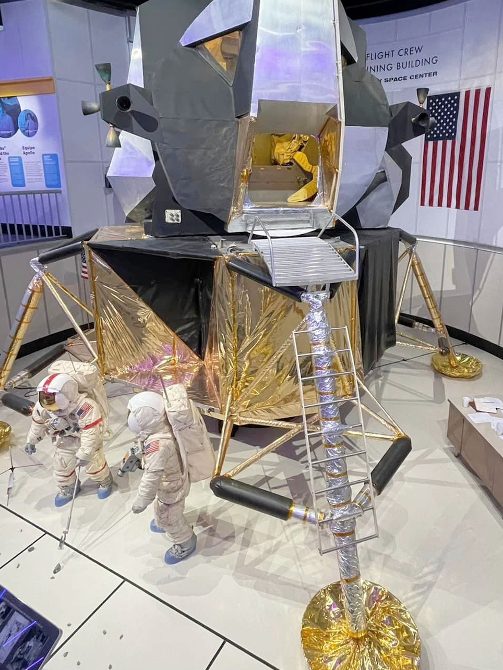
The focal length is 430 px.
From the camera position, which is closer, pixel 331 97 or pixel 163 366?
pixel 331 97

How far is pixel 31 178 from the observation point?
810 cm

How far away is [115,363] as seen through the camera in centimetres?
472

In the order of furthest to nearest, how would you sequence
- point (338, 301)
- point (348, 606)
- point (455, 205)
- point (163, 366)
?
point (455, 205) > point (163, 366) > point (338, 301) > point (348, 606)

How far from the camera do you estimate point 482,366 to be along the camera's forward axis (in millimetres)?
6210

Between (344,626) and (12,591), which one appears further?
(12,591)

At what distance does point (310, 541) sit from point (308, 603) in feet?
1.91

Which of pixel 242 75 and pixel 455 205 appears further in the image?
pixel 455 205

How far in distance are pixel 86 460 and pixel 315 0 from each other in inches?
174

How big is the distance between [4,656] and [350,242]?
11.0ft

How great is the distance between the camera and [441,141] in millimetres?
6466

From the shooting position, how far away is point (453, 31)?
576 cm

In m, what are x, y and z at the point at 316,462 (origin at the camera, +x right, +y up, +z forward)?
(0.41, -0.73, 2.64)

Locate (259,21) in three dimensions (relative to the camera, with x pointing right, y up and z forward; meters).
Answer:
(0.06, 2.51, 3.09)

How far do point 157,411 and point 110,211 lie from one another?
610 centimetres

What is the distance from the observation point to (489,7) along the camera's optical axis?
526cm

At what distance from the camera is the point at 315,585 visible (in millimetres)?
3467

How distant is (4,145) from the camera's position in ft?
26.8

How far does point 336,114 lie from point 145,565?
399 cm

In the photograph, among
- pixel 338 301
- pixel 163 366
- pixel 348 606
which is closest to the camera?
pixel 348 606

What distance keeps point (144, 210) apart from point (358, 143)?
2.52m

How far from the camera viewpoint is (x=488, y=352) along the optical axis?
6.64m

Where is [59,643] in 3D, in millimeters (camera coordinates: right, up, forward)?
(-1240, -2008, 3339)
